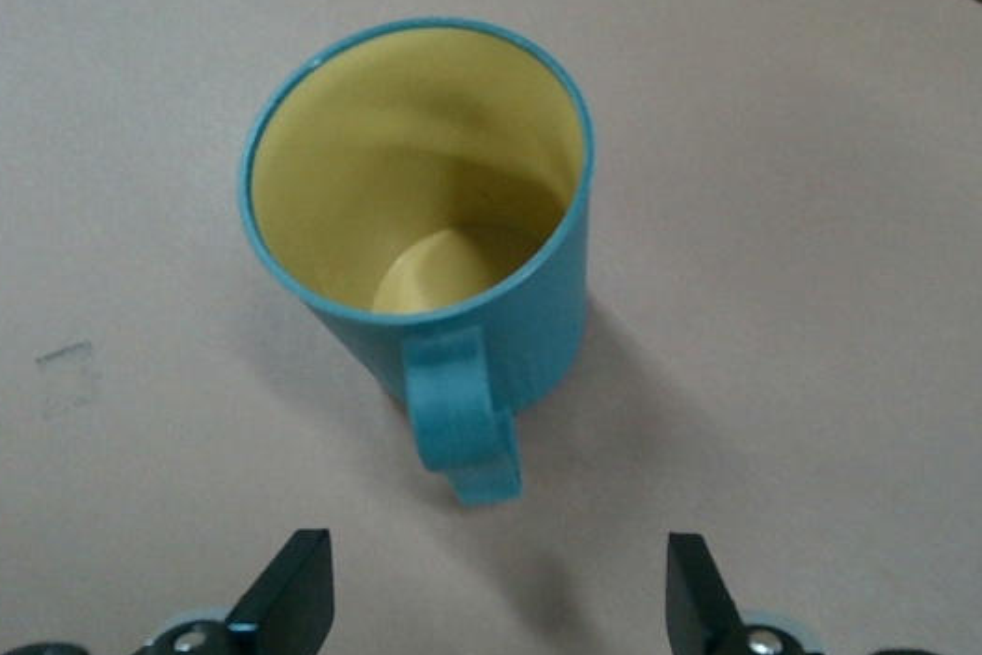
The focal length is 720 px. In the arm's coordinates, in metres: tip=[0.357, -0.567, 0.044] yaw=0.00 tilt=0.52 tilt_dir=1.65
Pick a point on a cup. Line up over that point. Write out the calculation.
Cup: pixel (415, 175)
Spot straight below the gripper: (518, 598)
Gap right in the picture ≈ -0.028 m
Gap up in the picture ≈ 0.120 m
Picture right, in the arm's axes = (cos(yaw), sin(yaw)) = (cos(0.00), sin(0.00)) = (1.000, 0.000)
Picture up, in the arm's axes = (-sin(yaw), cos(yaw)) = (0.000, 1.000)
Move = gap right * picture right + gap up * picture up = -0.028 * (1.000, 0.000) + 0.120 * (0.000, 1.000) = (-0.028, 0.120) m
Goal = tip + move = (0.357, -0.567) + (-0.028, 0.120) = (0.329, -0.447) m
Length of the move = sqrt((-0.028)^2 + 0.120^2) = 0.123 m
Lined up to begin with (within 0.02 m)? 0.123 >= 0.02, so no
